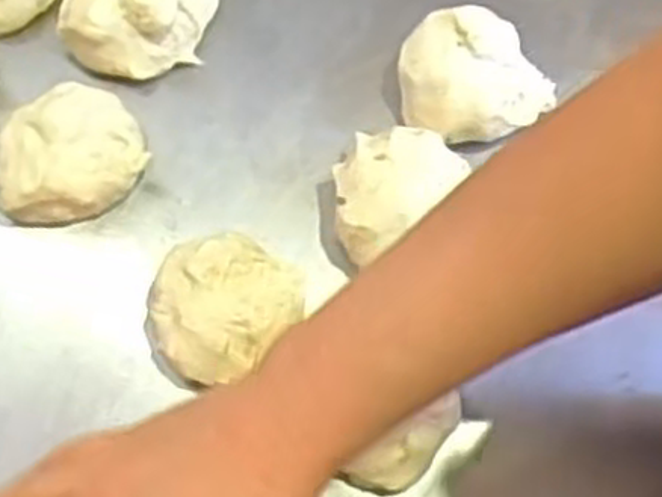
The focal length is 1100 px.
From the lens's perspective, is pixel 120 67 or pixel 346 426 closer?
pixel 346 426

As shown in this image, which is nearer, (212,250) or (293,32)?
(212,250)

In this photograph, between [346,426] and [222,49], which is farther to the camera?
[222,49]

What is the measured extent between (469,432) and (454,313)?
14.5 centimetres

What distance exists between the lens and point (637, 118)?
1.191 ft

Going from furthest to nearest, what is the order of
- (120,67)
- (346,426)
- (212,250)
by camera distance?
(120,67), (212,250), (346,426)

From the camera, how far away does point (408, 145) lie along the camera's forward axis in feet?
1.781

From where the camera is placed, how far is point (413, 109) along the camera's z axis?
0.564 metres

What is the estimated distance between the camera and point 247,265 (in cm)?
52.9

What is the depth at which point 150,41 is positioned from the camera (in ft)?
1.892

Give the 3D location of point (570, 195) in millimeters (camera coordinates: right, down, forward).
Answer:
(80, -18, 372)

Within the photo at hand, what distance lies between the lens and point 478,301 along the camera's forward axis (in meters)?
0.385

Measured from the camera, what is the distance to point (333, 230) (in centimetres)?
56.4

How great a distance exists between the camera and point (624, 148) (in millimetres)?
365

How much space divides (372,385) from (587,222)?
9.3cm

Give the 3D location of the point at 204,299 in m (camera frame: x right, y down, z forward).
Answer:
(-0.060, 0.024, 0.516)

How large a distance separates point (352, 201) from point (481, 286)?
0.505ft

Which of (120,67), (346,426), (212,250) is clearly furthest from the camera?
(120,67)

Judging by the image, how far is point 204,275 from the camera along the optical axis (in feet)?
1.703

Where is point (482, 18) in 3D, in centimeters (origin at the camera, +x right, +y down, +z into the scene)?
(7.7, -11.7, 56.2)

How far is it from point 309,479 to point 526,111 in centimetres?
25.1

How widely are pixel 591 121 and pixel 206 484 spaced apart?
7.32 inches

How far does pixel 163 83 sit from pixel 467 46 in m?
0.166
